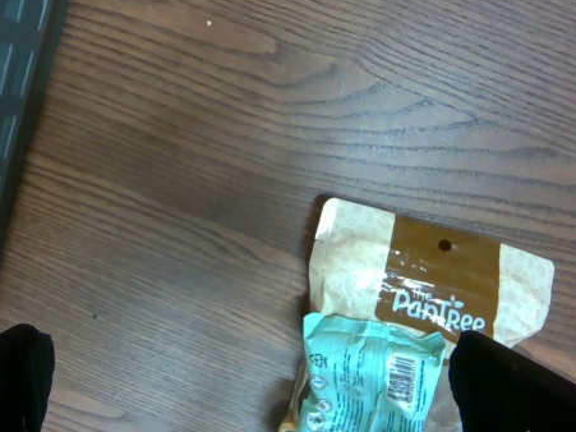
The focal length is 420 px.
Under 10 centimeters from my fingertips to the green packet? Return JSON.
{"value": false}

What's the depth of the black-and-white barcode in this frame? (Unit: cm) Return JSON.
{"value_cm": 23}

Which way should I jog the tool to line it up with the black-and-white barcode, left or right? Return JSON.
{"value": "right"}

